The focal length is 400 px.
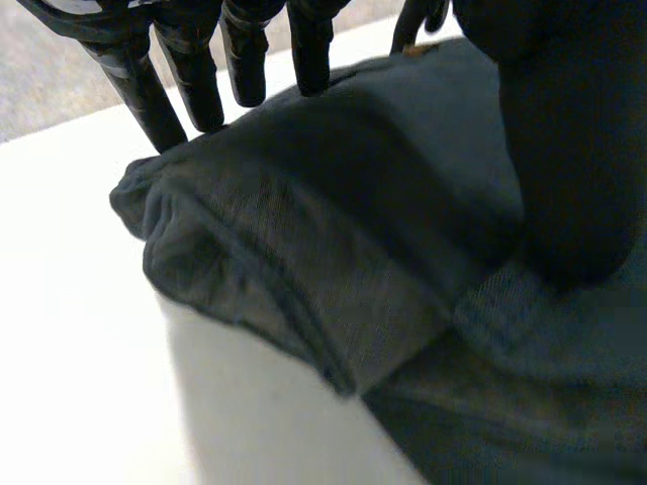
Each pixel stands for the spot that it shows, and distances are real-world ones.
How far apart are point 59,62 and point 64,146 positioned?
135 millimetres

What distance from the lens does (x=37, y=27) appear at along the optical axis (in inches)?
20.29

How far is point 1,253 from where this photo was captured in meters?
0.359

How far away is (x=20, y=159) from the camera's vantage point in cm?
48.8

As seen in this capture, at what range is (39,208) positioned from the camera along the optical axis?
40.2 cm

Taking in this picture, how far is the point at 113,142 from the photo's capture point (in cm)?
49.1

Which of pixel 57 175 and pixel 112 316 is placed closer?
pixel 112 316

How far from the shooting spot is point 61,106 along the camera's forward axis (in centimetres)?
56.5

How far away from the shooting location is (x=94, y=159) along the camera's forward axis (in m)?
0.464

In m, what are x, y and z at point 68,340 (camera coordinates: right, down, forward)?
(-0.193, 0.071, 0.297)

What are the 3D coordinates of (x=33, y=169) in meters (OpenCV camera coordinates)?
(-0.341, -0.090, 0.462)

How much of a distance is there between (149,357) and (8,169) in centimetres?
35.5

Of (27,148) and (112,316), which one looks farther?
(27,148)

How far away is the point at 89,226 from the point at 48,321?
108mm

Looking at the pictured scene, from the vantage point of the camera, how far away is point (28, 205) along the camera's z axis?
1.329 ft

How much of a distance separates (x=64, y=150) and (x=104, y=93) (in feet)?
0.463

